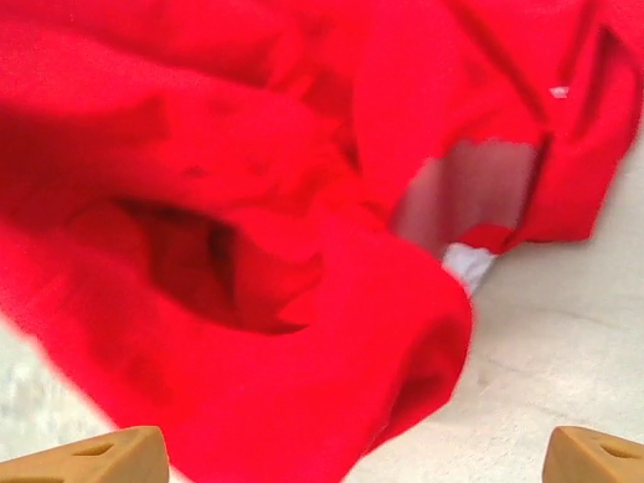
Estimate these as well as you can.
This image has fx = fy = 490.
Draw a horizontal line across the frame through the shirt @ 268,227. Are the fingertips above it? No.
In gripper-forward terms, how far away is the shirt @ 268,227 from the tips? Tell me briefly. Close to 5.5 inches.
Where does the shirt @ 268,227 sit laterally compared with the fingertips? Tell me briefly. Approximately 1.6 inches to the left.
